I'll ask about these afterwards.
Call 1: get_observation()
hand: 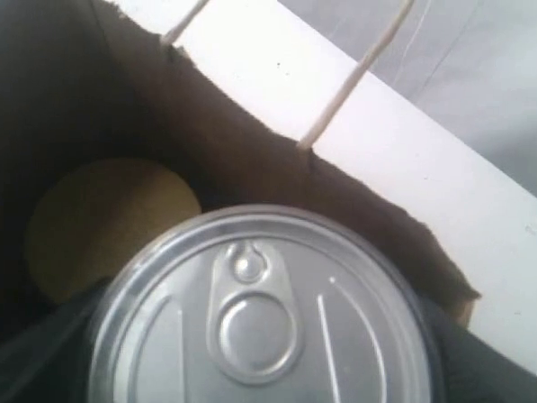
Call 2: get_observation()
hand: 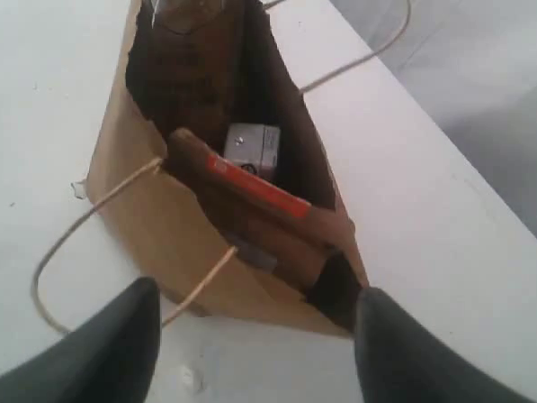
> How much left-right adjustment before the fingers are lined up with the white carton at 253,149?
0.3 cm to the left.
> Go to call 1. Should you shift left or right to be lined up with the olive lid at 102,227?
Left.
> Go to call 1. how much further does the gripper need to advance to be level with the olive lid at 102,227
11.1 cm.
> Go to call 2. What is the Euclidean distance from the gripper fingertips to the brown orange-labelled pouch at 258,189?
14.3 cm.
